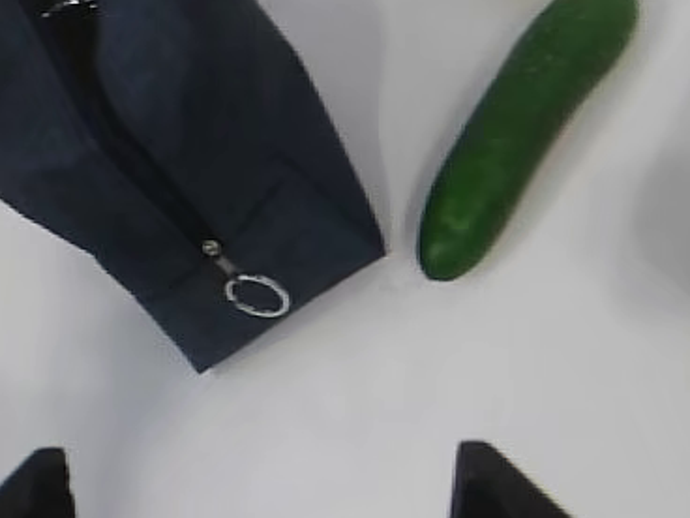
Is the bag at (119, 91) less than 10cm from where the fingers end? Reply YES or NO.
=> NO
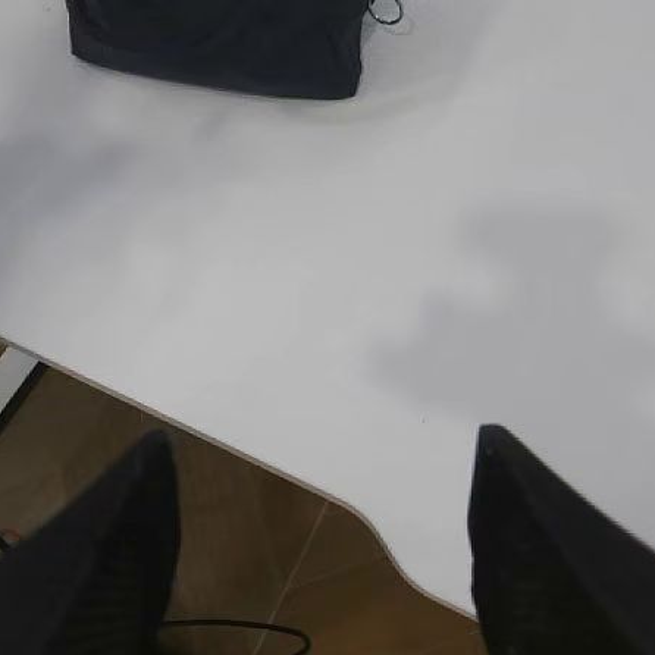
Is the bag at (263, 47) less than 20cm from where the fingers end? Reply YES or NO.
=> NO
